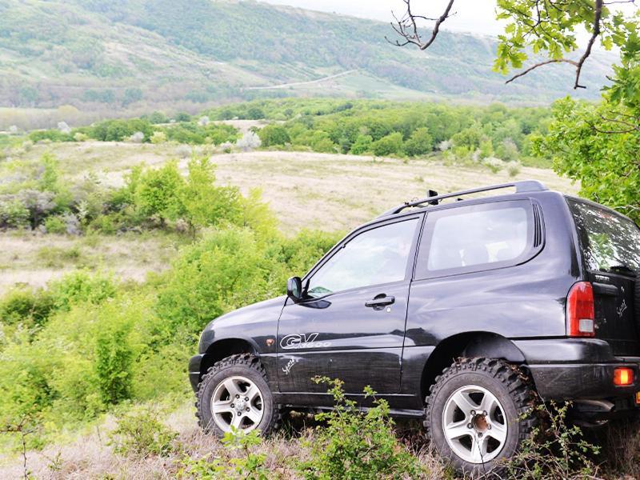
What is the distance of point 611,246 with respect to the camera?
435 cm

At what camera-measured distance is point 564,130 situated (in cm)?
1212

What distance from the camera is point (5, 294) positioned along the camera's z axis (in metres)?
38.9

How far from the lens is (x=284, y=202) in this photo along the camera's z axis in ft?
220

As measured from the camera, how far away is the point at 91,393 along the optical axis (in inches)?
681

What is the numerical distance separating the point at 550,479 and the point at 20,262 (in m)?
50.3

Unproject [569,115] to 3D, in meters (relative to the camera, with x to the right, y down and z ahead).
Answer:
(4.96, -2.48, 12.78)

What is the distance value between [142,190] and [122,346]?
41459mm

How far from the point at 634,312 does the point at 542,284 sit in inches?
31.0

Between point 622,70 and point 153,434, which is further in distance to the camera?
point 153,434

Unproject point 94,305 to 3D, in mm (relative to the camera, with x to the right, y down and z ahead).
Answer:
(-10624, 3076, 30297)

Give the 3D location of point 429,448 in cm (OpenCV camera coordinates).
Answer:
(73, 139, 429)

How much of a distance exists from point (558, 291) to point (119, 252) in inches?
1969

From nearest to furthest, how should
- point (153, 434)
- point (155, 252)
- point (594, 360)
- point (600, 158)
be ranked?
point (594, 360)
point (153, 434)
point (600, 158)
point (155, 252)

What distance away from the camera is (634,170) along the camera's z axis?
987 centimetres

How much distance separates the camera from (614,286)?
4.07 meters

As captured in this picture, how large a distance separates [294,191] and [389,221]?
6678 centimetres

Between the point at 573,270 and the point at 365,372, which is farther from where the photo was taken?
the point at 365,372

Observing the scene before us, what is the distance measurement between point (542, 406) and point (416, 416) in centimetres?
101

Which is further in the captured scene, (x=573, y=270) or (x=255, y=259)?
(x=255, y=259)

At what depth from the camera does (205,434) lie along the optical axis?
220 inches

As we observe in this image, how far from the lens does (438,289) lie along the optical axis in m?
4.43

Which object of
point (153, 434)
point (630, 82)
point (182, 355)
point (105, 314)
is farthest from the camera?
point (182, 355)
